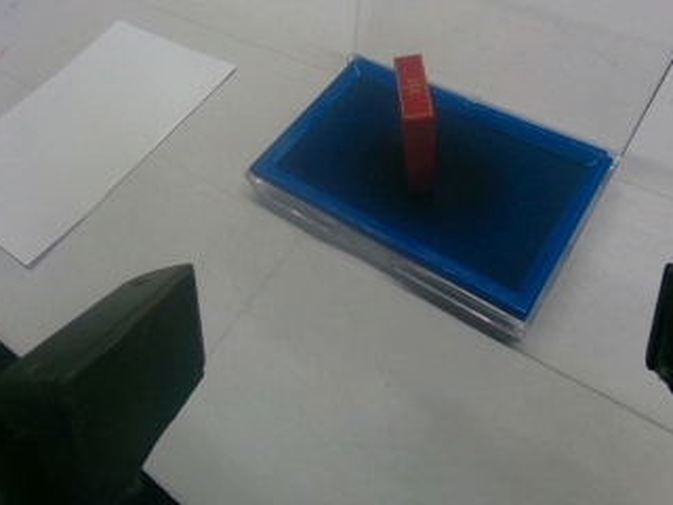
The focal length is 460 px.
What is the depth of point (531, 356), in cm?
16.7
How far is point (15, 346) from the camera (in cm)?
19.3
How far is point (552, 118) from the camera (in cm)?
21.9
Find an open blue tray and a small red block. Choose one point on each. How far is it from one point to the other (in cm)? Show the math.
Open blue tray: at (484, 238), depth ≈ 17.5 cm
Small red block: at (415, 120), depth ≈ 15.2 cm
Difference across the image ≈ 4.8 cm
Depth difference = 17.5 − 15.2 = 2.3 cm
Total distance = √(difference across the image² + depth difference²) = √(4.8² + 2.3²) = 5.3 cm
